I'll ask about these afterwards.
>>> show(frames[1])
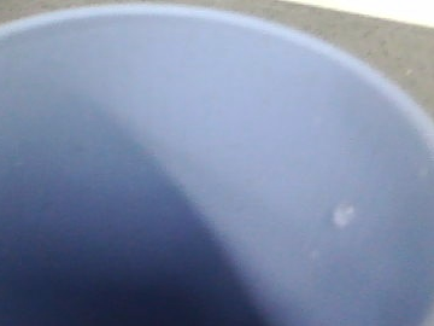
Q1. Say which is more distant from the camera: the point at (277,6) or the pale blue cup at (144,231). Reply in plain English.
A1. I think the point at (277,6).

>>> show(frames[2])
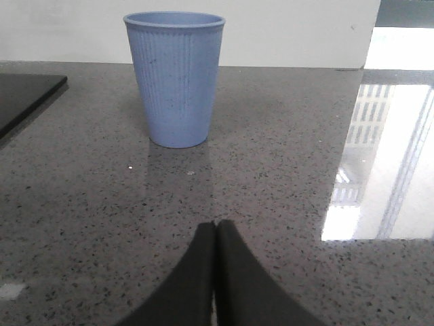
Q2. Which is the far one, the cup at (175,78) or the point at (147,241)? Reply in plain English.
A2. The cup at (175,78) is farther.

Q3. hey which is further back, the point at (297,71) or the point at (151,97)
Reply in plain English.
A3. The point at (297,71) is the more distant one.

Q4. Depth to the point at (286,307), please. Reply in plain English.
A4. 2.6 in or so.

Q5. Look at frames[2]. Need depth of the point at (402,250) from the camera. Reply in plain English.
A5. Somewhere near 8.2 in.

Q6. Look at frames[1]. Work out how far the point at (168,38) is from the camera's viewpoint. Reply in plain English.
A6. The point at (168,38) sits about 4.2 in away.

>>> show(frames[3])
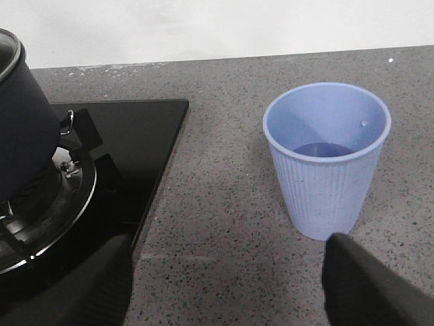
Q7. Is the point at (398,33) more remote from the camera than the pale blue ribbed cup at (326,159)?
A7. Yes.

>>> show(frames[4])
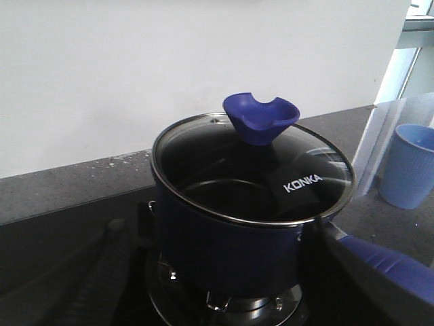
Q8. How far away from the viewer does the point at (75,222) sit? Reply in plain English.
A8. Roughly 15.8 in.

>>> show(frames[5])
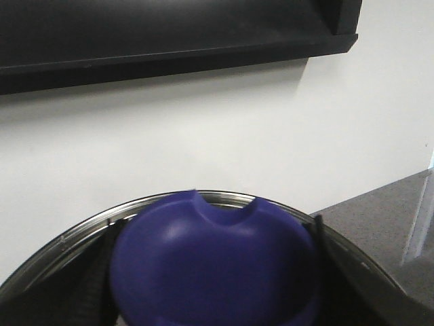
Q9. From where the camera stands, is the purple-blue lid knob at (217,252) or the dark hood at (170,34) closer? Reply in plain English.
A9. I'd say the purple-blue lid knob.

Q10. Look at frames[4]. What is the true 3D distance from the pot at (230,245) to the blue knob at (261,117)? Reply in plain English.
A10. Looks like 4.2 in.

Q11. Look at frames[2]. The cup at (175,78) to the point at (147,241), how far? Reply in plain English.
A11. It's about 5.0 in.

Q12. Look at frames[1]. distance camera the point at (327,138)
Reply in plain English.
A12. That's 4.1 in.

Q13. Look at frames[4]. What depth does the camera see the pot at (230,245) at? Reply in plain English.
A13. 9.1 in from the camera.

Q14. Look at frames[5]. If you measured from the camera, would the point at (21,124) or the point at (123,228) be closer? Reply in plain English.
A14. The point at (123,228) is the nearer one.

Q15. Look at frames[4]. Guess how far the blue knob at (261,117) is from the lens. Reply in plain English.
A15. I'd estimate 10.8 in.

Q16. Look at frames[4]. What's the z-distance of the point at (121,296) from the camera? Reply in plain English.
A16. 12.8 in from the camera.

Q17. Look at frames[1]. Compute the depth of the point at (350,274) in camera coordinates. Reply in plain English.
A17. It's about 4.0 in away.

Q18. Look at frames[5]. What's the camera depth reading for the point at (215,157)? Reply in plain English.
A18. Estimated at 18.6 in.

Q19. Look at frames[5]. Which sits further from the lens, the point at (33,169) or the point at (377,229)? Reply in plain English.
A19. That would be the point at (377,229).

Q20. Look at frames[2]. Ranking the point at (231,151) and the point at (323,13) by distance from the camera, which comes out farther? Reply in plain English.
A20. The more distant is the point at (323,13).

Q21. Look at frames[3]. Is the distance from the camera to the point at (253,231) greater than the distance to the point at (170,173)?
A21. No.

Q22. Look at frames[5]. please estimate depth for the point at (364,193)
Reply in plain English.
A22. Somewhere near 26.3 in.

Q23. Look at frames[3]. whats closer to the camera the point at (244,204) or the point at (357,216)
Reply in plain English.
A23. Going with the point at (357,216).

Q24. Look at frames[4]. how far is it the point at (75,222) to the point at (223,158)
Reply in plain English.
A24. I get 9.0 in.

